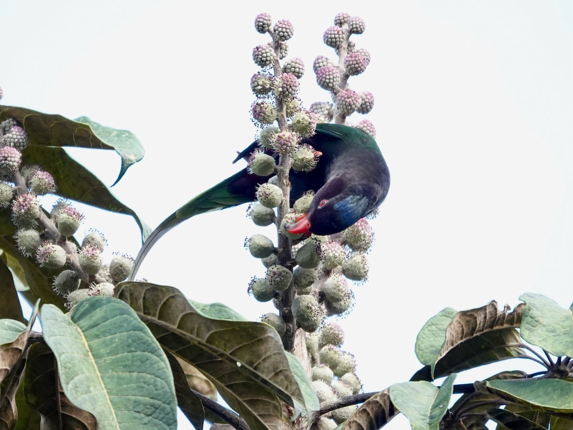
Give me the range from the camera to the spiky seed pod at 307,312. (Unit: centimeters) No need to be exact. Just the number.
56
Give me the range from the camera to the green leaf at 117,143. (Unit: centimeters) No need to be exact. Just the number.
55
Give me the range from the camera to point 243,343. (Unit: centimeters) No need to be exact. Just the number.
47
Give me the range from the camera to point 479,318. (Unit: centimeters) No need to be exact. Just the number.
52
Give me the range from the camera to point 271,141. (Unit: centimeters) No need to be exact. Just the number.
61
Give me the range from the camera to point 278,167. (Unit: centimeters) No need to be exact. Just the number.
62
